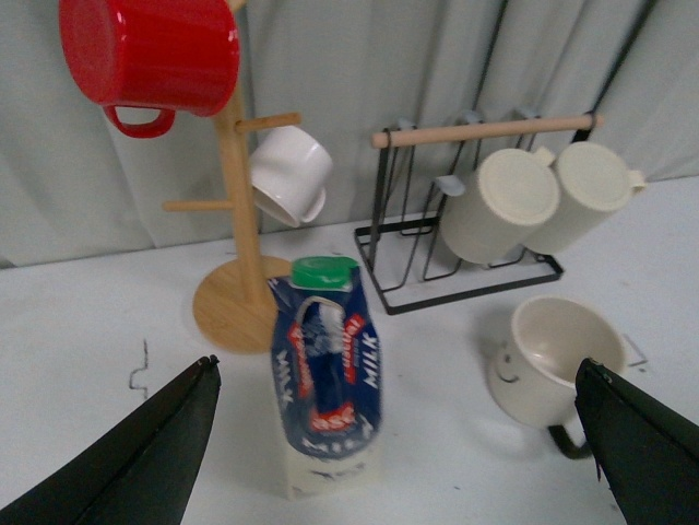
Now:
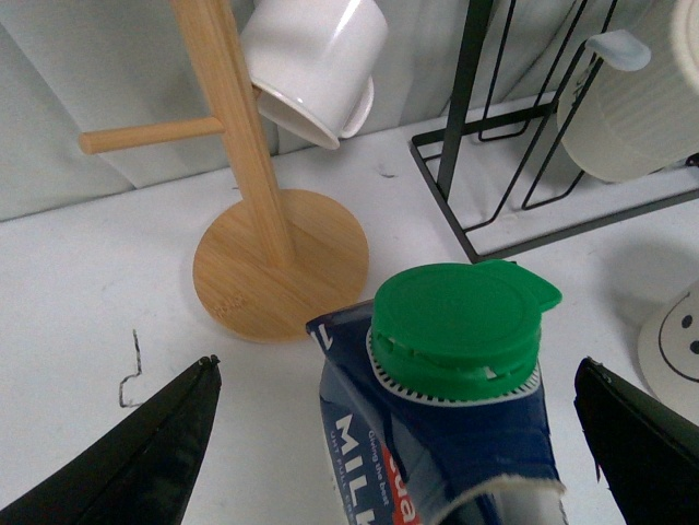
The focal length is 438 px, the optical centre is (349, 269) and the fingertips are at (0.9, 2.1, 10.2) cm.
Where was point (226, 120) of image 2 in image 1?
[236, 203]
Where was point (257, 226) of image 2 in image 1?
[243, 275]
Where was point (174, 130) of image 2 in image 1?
[208, 207]
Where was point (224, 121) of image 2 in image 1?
[234, 203]
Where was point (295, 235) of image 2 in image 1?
[267, 285]
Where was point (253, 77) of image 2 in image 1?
[253, 182]
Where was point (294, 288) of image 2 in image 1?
[262, 318]
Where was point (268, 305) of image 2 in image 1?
[243, 328]
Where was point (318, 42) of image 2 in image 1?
[292, 166]
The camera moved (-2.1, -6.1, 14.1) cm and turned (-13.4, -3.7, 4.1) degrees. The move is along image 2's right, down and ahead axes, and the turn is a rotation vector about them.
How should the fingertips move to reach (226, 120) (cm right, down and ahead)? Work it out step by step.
Same point in image 1: (236, 203)
Lens distortion: small
Corrected for the turn = (236, 203) rotated by (13.4, 3.7, -4.1) degrees = (251, 102)
Shift in x = 251 - 226 = 25 px
Pixels from centre = 251 - 349 = -98 px
Depth = (focal length * move right - pixels from centre * move ahead) / shift = (438 * (-2.1) - (-98) * 14.1) / 25 = (-919.8 - (-1381.8)) / 25 = 462 / 25 = 18.5 cm
Right of the camera = (x - centre x) * depth / focal length = (226 - 349) * 18.5 / 438 = -5.2 cm
Down from the camera = (y - centre y) * depth / focal length = (120 - 269) * 18.5 / 438 = -6.3 cm
From the fingertips = (right, down, depth) - fingertips = (-5.2, -6.3, 18.5) - (0.9, 2.1, 10.2) = (-6.1, -8.4, 8.3) cm
Between the fingers? no
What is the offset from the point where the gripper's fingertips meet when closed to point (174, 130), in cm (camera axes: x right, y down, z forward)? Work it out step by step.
Same point in image 1: (208, 207)
Lens distortion: small
Corrected for the turn = (208, 207) rotated by (13.4, 3.7, -4.1) degrees = (223, 109)
Shift in x = 223 - 174 = 49 px
Pixels from centre = 223 - 349 = -126 px
Depth = (focal length * move right - pixels from centre * move ahead) / shift = (438 * (-2.1) - (-126) * 14.1) / 49 = (-919.8 - (-1776.6)) / 49 = 856.8 / 49 = 17.5 cm
Right of the camera = (x - centre x) * depth / focal length = (174 - 349) * 17.5 / 438 = -7.0 cm
Down from the camera = (y - centre y) * depth / focal length = (130 - 269) * 17.5 / 438 = -5.6 cm
From the fingertips = (right, down, depth) - fingertips = (-7.0, -5.6, 17.5) - (0.9, 2.1, 10.2) = (-7.9, -7.7, 7.3) cm
Between the fingers? no
